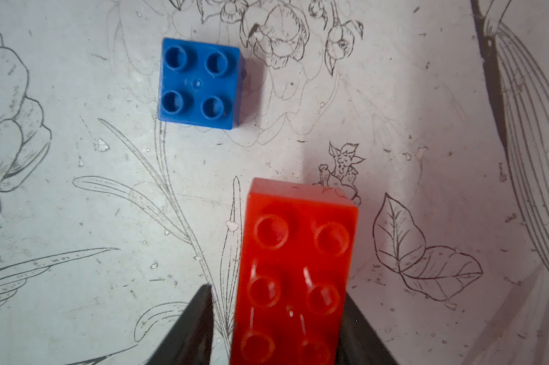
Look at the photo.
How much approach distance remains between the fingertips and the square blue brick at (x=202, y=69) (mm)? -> 44 millimetres
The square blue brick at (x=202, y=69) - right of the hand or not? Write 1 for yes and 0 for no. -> 0
